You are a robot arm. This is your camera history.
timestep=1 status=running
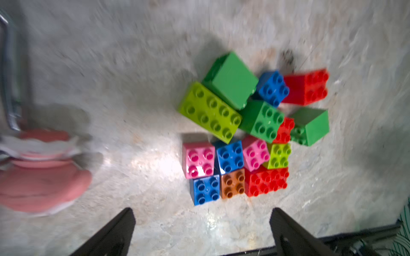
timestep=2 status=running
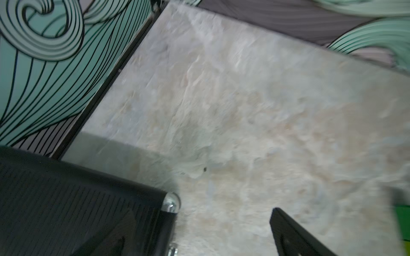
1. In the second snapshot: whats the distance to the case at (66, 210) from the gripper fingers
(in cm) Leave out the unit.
13.4
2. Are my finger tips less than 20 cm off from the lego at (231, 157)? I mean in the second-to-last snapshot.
Yes
